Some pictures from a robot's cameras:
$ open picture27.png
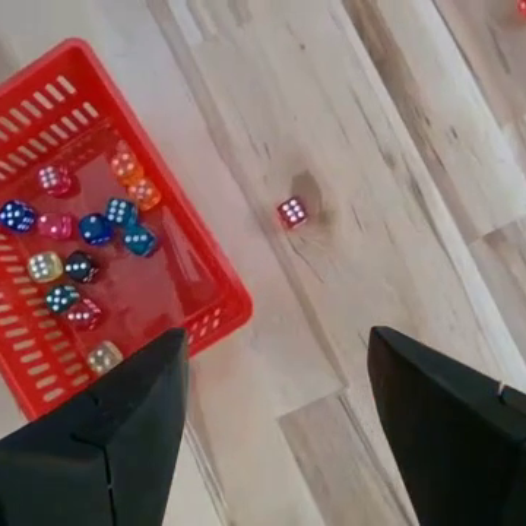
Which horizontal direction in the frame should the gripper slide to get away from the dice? Right.
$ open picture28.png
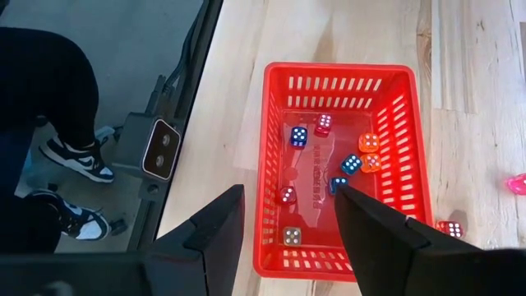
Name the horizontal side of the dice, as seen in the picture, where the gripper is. Left.
